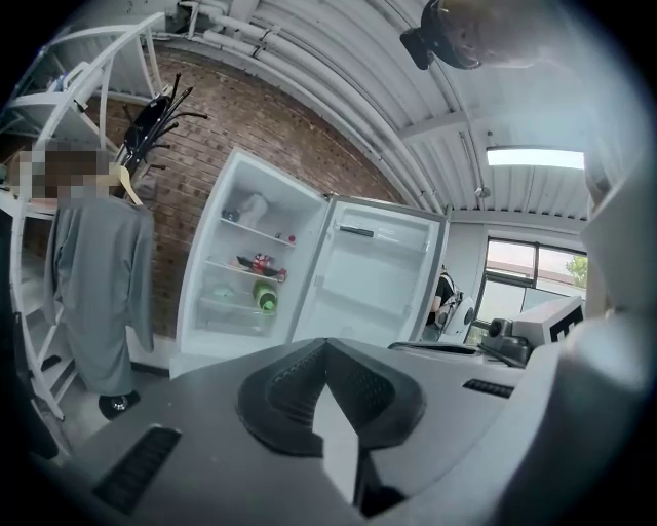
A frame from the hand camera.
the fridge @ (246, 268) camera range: 74.6 centimeters
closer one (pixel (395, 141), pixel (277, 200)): pixel (277, 200)
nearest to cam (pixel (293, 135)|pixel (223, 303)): pixel (223, 303)
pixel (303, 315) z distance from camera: 62.4 centimeters
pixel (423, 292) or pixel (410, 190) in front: pixel (423, 292)
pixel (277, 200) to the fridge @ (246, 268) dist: 40.4 centimeters
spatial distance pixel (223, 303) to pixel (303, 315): 39.0 centimeters
